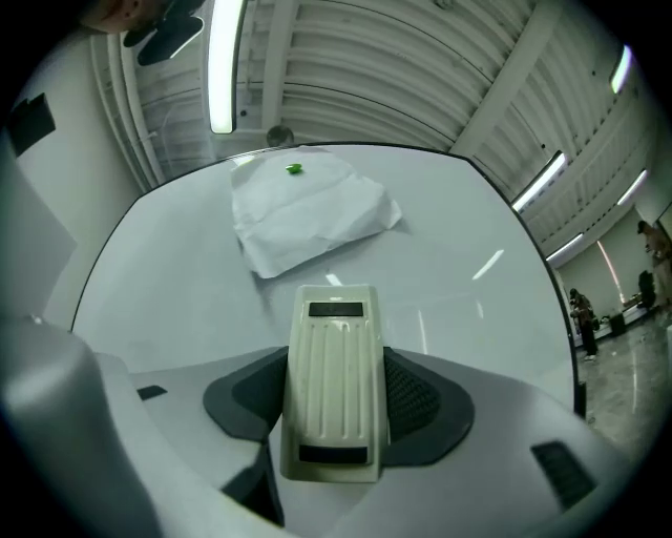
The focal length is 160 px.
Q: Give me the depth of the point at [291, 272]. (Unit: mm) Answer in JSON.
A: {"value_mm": 156}
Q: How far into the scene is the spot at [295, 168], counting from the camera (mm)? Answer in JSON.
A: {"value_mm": 255}
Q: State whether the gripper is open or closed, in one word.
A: closed
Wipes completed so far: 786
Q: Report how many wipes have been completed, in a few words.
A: 786 wipes
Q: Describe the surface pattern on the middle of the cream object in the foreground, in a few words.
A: raised parallel ridges
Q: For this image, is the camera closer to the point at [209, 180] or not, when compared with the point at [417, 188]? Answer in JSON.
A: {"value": false}
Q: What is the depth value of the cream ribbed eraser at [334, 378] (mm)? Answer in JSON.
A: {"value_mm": 72}
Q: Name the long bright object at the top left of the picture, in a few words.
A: a ceiling light
